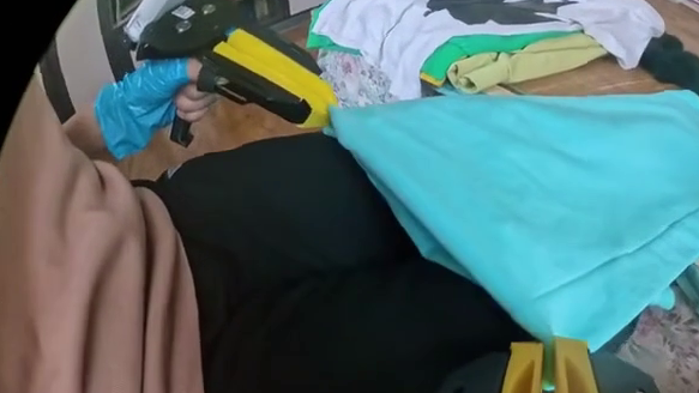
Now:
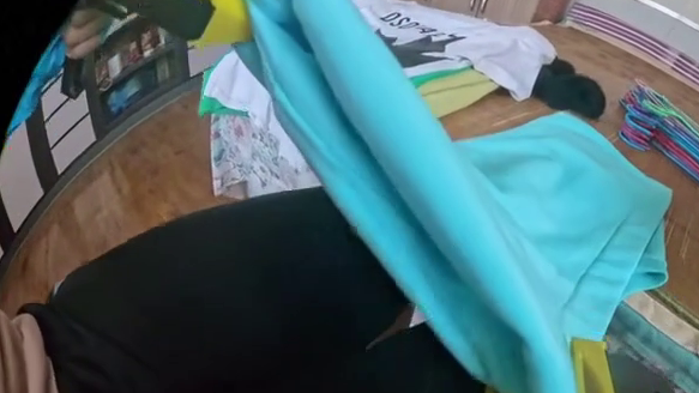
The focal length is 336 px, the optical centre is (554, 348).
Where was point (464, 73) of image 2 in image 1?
[574, 36]
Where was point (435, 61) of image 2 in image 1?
[547, 22]
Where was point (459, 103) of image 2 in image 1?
[568, 64]
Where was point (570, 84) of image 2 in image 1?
[677, 59]
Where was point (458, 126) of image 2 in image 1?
[566, 85]
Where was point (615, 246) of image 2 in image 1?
out of view
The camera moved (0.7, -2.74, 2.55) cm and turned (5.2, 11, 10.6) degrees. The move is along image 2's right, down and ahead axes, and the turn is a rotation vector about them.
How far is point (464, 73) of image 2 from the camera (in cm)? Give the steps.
Same point in image 1: (574, 36)
Lens distortion: too large to triangulate
Depth ~ 54.8 cm
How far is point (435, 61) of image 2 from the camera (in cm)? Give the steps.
Same point in image 1: (547, 22)
Lens distortion: too large to triangulate
Depth ~ 49.3 cm
